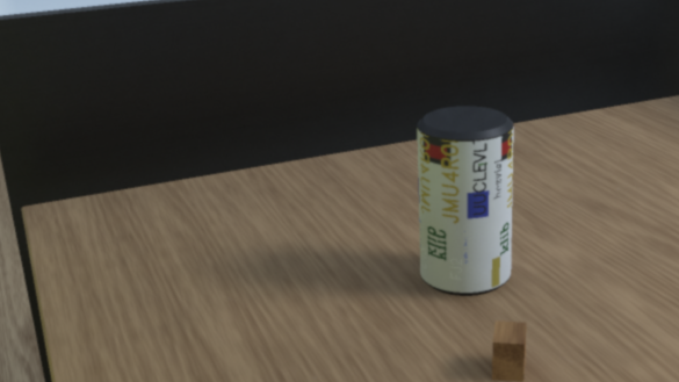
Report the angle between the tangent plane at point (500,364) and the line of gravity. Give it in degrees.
0
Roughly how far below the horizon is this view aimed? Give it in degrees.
22
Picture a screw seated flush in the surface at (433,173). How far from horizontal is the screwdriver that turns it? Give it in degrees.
0
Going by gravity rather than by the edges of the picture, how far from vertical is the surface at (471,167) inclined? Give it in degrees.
0
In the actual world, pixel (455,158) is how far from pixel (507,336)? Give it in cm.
12.8
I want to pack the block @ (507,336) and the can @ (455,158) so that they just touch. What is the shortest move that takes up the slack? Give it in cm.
7.8
